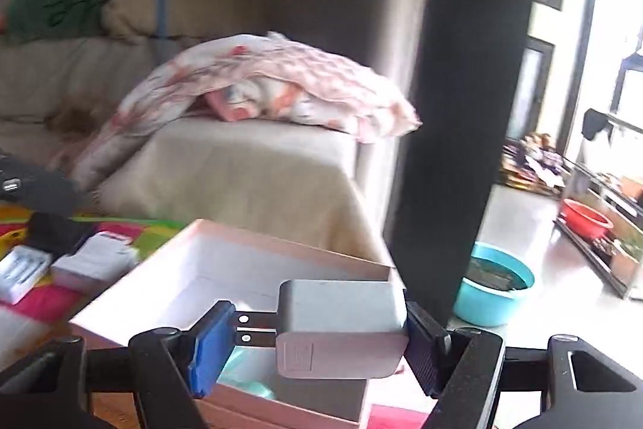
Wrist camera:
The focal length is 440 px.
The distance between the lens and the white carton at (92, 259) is 390 millimetres.
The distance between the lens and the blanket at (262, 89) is 529 millimetres.
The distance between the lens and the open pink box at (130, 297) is 316 millimetres.
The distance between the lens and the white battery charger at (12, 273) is 353 millimetres.
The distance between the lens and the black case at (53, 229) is 395 millimetres.
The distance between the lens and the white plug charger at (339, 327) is 114 millimetres.
